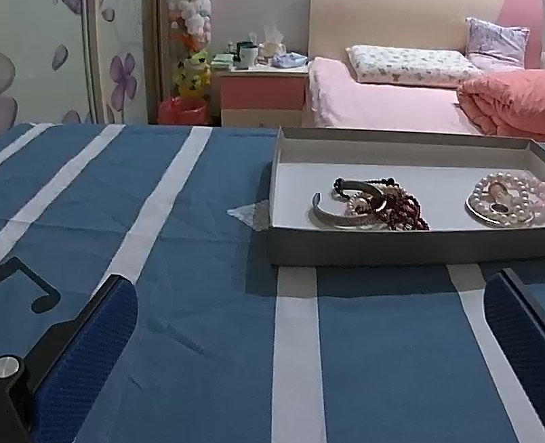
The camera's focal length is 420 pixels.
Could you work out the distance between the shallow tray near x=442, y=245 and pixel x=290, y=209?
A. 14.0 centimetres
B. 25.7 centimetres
A. 14.0 centimetres

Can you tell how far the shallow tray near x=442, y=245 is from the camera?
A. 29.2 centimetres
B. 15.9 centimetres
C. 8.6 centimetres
A. 29.2 centimetres

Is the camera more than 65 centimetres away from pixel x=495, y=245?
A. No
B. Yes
A. No

